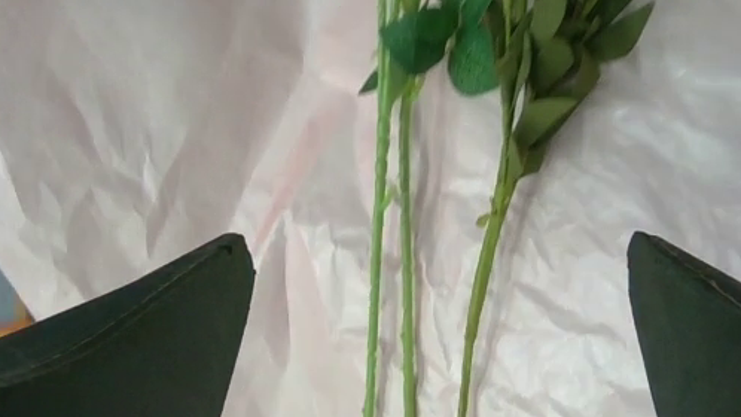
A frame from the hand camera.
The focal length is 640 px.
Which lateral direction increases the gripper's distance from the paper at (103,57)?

right

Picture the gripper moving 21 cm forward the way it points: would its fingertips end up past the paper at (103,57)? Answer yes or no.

yes

